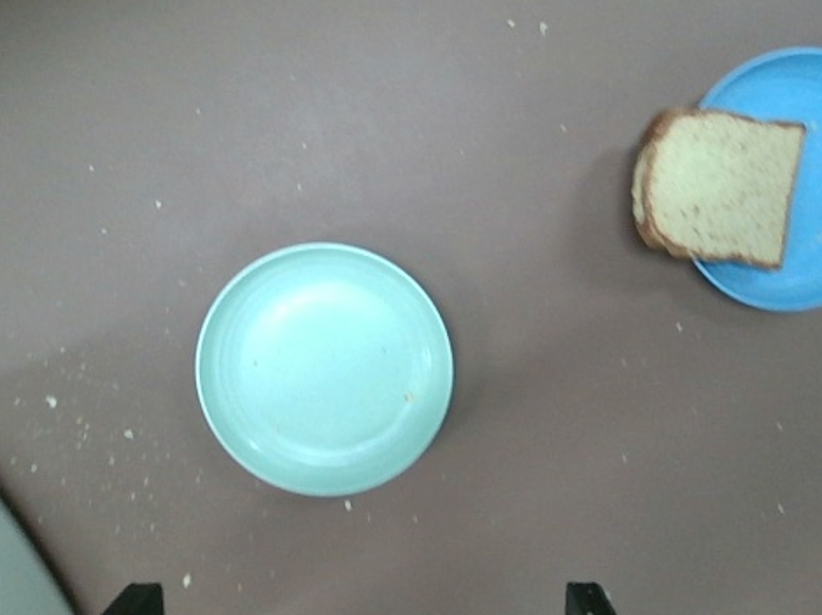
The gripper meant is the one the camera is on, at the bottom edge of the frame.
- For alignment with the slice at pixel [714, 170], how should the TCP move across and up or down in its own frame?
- It's 23.3 centimeters to the right and 15.7 centimeters up in the gripper's frame.
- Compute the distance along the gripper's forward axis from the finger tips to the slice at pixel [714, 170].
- 34.9 centimeters in the pointing direction.
